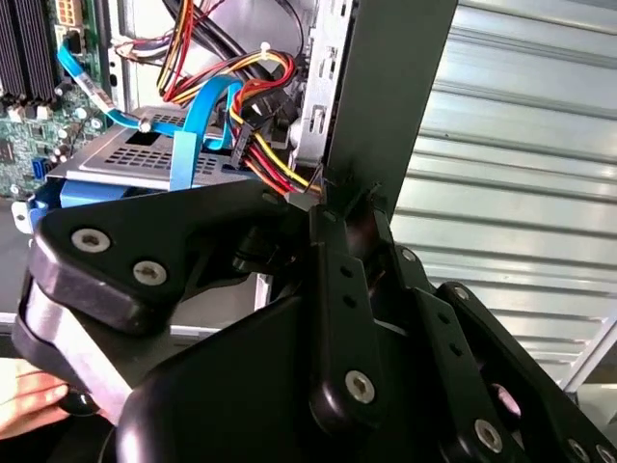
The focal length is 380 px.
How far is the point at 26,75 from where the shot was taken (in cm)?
27.3

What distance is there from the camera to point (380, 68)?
0.146 m

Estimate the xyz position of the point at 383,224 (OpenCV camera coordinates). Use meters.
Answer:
(0.028, -0.002, 0.138)

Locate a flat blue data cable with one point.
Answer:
(187, 136)

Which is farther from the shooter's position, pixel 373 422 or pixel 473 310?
pixel 473 310

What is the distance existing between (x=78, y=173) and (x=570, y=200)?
42.7 cm

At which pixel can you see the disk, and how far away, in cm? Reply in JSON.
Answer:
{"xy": [145, 154], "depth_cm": 21.8}

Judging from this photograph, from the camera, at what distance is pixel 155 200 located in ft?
0.294

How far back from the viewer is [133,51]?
0.269 meters

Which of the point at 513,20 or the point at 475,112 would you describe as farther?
the point at 475,112

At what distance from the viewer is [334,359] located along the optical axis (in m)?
0.068

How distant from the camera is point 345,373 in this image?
0.066 metres

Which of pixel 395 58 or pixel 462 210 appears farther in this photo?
pixel 462 210

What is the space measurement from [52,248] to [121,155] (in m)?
0.163

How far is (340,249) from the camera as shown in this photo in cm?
11.0

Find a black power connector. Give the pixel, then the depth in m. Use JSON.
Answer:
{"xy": [246, 136], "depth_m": 0.157}

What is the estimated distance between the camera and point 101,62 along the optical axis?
281 millimetres

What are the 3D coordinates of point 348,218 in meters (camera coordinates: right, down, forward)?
(0.016, -0.004, 0.151)

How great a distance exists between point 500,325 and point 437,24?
10.7cm

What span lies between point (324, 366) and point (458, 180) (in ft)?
1.109
